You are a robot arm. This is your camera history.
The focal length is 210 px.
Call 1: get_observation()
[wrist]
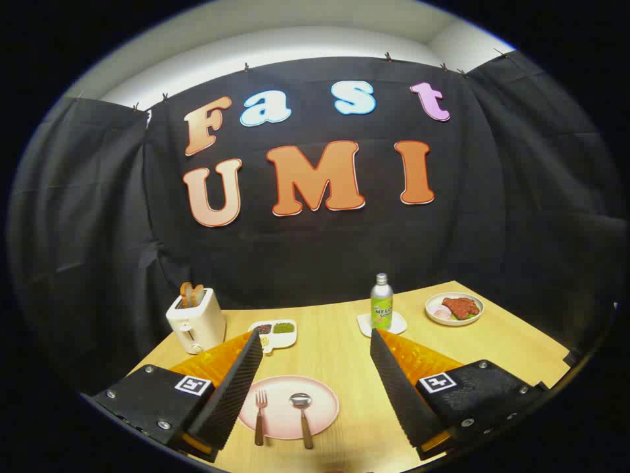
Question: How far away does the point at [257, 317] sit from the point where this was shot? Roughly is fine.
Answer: 69 cm

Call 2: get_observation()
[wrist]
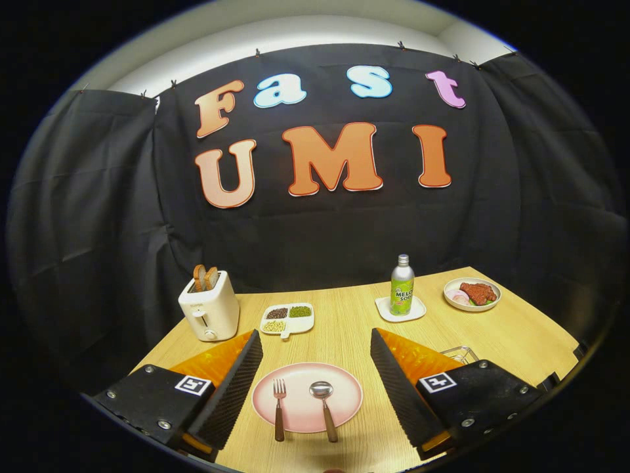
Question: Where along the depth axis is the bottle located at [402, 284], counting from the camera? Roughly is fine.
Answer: 48 cm

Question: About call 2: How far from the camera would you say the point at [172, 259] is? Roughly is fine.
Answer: 85 cm

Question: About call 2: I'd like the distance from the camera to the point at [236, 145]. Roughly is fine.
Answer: 78 cm

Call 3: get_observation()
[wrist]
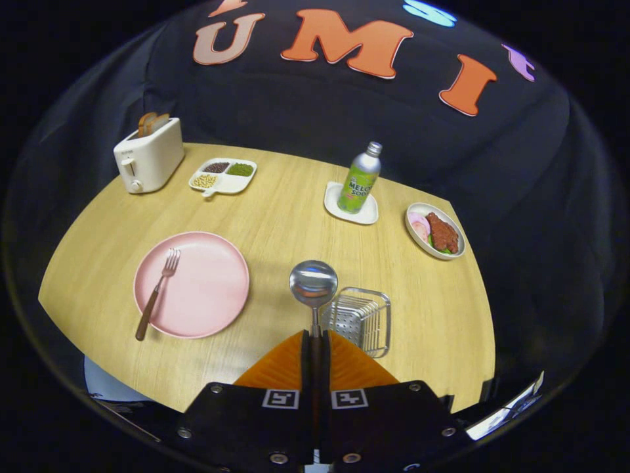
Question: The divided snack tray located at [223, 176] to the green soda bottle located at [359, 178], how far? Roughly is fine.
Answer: 32 cm

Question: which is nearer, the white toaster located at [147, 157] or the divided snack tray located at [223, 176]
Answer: The white toaster

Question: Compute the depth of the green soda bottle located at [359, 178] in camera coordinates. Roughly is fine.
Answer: 40 cm

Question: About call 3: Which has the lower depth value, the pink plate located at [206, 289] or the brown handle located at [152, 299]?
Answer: The brown handle

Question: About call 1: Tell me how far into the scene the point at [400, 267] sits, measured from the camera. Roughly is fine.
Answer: 80 cm

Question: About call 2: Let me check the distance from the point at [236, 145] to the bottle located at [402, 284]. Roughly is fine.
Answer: 84 cm

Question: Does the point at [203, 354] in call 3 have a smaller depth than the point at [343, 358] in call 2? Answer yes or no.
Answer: Yes

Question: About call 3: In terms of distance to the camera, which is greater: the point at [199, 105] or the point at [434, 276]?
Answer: The point at [199, 105]

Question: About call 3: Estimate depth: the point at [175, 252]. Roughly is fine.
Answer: 32 cm

